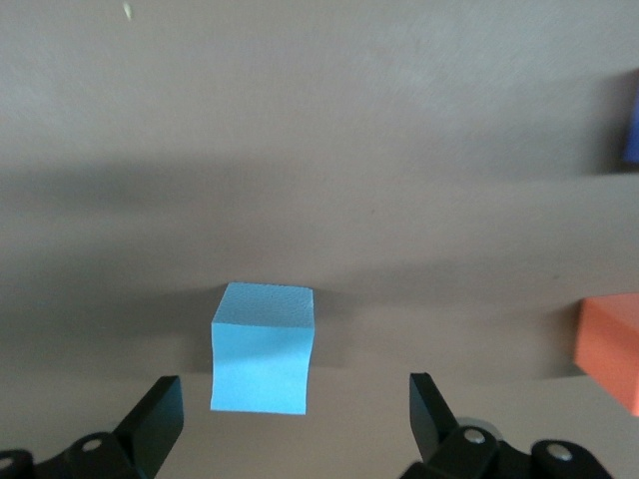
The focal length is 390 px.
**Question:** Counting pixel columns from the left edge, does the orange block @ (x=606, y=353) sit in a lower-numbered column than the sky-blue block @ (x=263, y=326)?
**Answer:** no

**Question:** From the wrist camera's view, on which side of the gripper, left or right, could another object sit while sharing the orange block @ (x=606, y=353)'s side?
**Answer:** right

